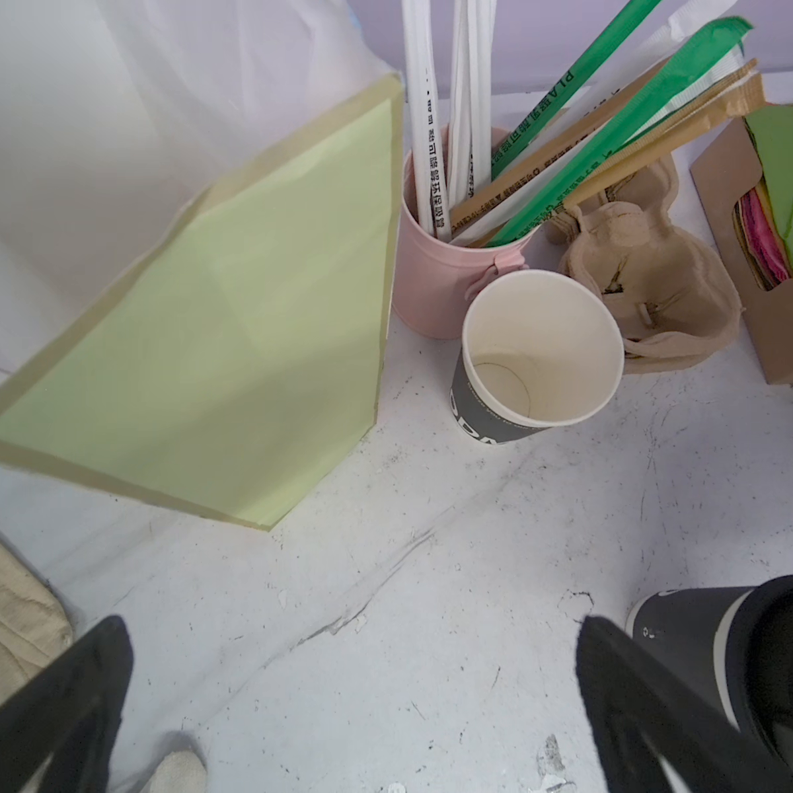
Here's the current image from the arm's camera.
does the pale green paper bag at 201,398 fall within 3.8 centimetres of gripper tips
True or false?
false
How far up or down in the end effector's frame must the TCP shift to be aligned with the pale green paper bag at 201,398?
up 3.0 centimetres
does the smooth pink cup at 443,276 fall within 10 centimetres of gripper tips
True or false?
false
